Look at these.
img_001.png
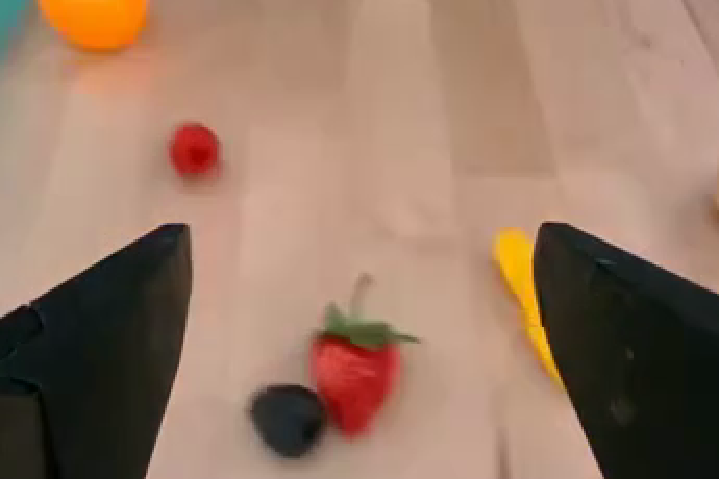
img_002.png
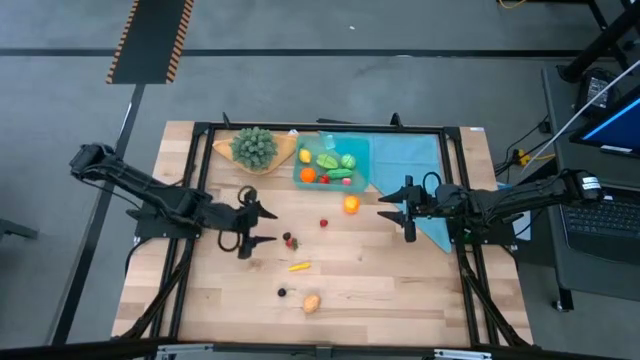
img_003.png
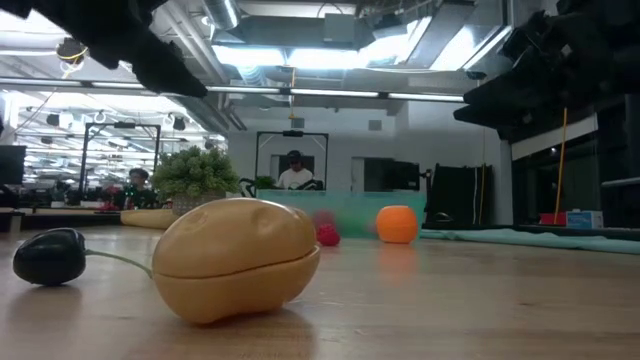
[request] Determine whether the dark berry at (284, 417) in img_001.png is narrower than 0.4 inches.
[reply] no
